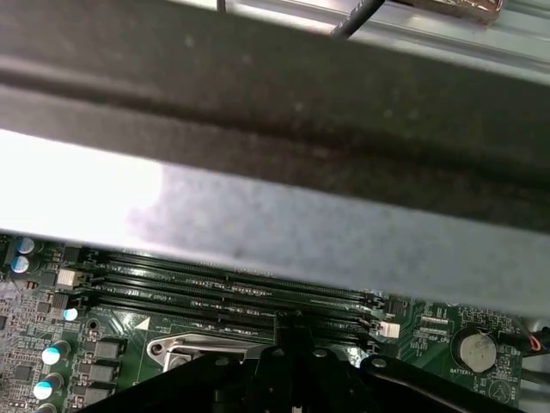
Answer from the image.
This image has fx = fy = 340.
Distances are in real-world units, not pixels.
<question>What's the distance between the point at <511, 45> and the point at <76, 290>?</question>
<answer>Around 0.302m.</answer>
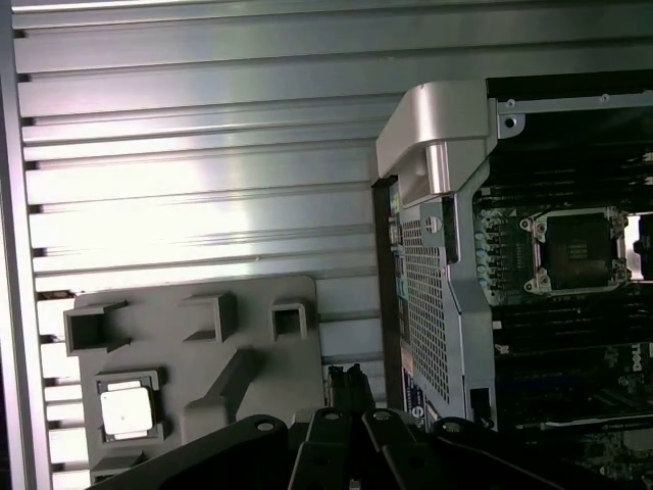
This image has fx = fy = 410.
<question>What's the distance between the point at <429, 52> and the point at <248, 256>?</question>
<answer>Around 0.250m.</answer>
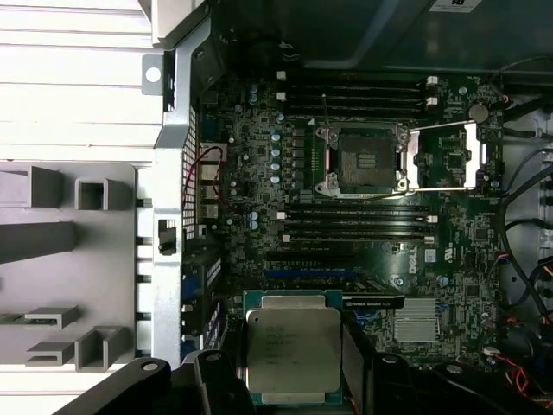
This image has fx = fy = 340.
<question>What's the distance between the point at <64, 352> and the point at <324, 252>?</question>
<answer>Around 0.273m.</answer>
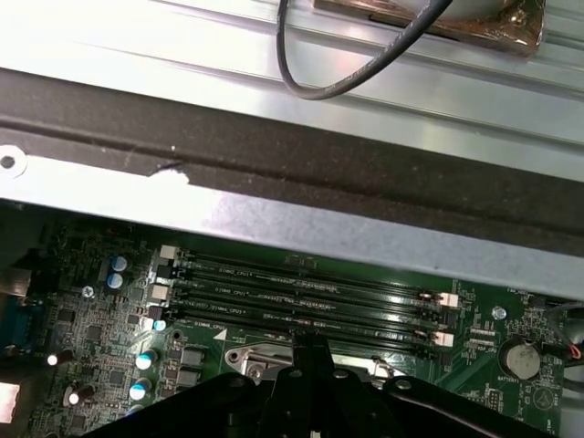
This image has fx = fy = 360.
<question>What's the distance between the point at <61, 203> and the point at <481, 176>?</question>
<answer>Around 0.063m.</answer>
